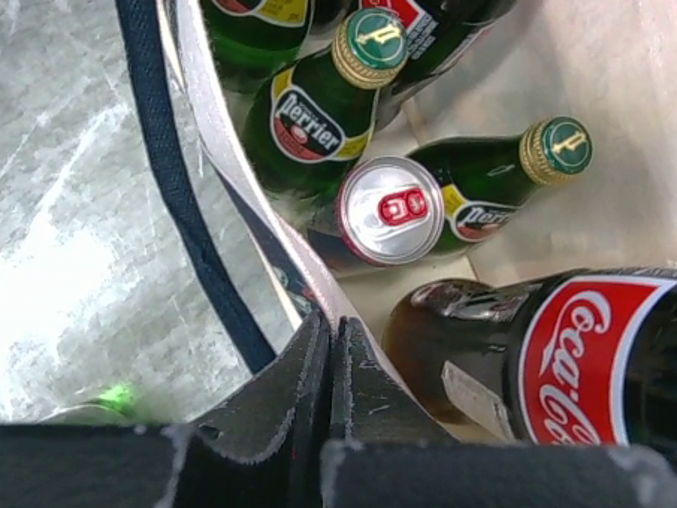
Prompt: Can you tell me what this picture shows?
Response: A dark gripper is over an open bag holding green glass bottles, a drink can and a large bottle of dark soda, beside a grey streaked surface.

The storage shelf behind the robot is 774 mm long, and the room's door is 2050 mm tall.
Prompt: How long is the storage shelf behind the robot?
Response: The storage shelf is 774 mm long.

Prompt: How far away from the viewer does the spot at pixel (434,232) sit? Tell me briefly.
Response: 278 millimetres from the camera.

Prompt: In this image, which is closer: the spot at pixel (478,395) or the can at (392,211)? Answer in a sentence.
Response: The spot at pixel (478,395) sits closer.

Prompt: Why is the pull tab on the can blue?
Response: It isn't blue; it's red.

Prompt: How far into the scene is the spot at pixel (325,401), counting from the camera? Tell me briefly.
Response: 96 millimetres or so.

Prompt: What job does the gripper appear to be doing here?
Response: It seems to be handling drinks in a bag, either packing them in or taking them out.

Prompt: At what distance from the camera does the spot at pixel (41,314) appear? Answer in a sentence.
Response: I'd say 352 millimetres.

